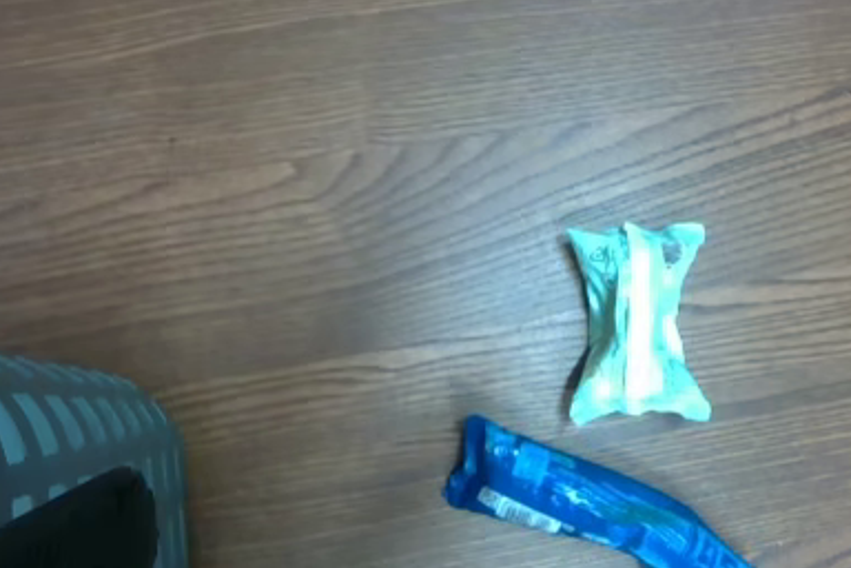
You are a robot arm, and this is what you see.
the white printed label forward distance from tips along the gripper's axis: 0.228 metres
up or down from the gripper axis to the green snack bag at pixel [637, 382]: Down
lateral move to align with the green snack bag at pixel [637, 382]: Right 0.064 metres
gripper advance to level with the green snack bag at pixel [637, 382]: 0.267 metres
